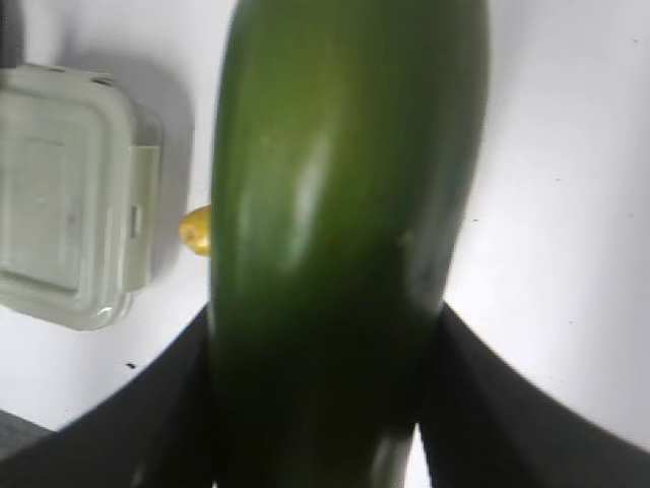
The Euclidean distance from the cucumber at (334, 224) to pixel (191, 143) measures 10 in.
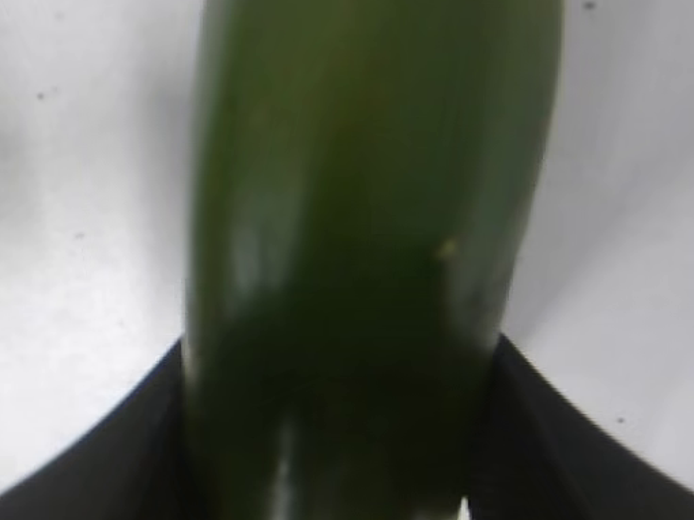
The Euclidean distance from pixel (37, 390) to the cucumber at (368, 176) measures 4 in.
